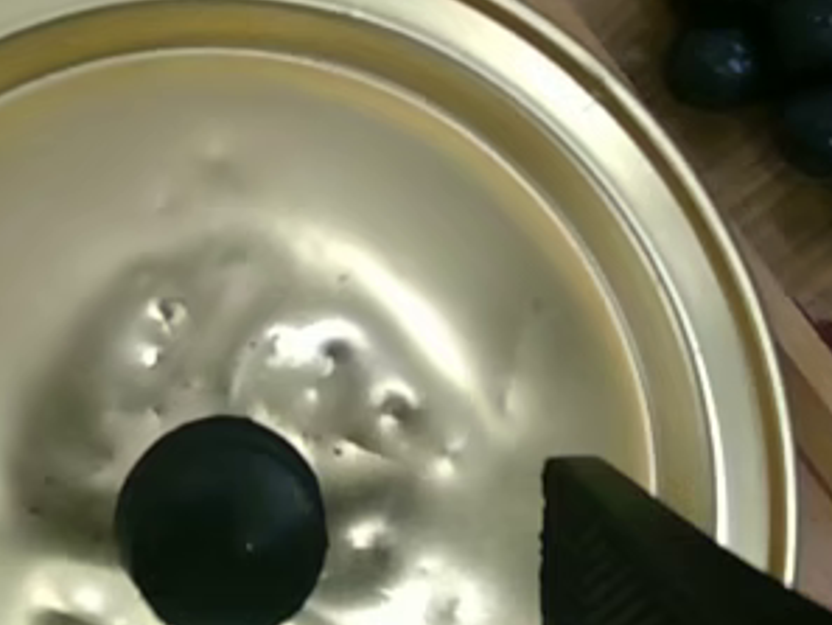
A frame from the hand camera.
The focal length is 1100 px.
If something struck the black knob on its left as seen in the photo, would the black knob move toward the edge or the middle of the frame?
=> The middle.
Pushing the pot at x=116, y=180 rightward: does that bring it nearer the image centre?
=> Yes.
